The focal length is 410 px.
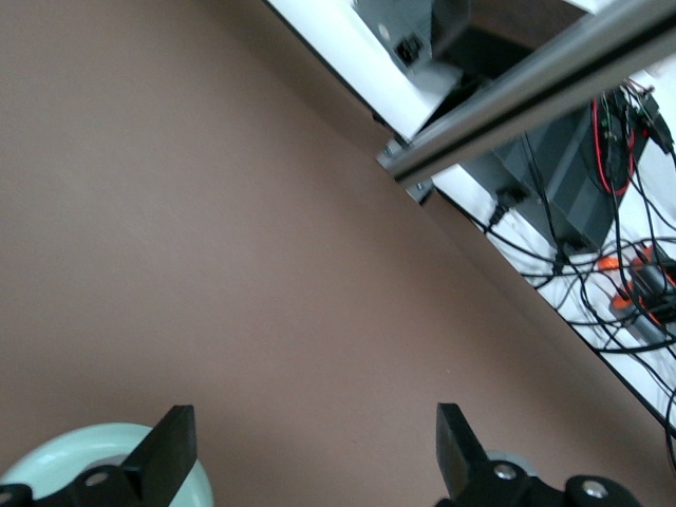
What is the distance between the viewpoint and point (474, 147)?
14.46 inches

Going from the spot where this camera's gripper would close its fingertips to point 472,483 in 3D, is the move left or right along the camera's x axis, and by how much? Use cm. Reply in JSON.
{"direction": "right", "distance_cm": 4.3}

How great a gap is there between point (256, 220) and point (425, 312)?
22.9cm

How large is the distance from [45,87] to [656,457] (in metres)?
0.923

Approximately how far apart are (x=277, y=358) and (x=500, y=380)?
297mm

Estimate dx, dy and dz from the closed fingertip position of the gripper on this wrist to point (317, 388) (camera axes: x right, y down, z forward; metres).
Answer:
(-0.016, 0.078, 0.278)

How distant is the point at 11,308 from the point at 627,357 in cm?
76.2

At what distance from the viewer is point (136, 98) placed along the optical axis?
0.403 metres

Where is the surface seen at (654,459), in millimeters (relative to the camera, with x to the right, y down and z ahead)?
(479, 309, 623)

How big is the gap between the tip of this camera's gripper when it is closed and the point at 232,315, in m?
0.272

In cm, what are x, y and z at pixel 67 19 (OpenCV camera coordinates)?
(-26.1, -22.7, 38.7)

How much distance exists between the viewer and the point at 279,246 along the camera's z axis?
0.441 m

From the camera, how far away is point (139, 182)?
397 mm

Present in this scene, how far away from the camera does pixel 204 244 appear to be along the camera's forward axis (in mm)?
414

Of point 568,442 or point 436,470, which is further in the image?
point 568,442

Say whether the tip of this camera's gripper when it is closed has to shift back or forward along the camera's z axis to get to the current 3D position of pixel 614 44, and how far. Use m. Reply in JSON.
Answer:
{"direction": "forward", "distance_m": 0.071}

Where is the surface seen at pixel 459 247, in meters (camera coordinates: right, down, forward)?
(0.153, -0.013, 0.527)

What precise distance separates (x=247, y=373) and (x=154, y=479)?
0.306m

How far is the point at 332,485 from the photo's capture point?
43.8 centimetres

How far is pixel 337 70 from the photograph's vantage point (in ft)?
1.600

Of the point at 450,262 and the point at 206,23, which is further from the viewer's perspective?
the point at 450,262

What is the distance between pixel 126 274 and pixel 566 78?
39.4 centimetres

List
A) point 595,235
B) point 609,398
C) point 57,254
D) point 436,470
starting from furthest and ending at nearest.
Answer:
point 609,398 → point 595,235 → point 436,470 → point 57,254

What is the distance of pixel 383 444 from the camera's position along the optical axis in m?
0.464

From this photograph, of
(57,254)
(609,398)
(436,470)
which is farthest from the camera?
(609,398)

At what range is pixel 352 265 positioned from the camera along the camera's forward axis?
47.0cm
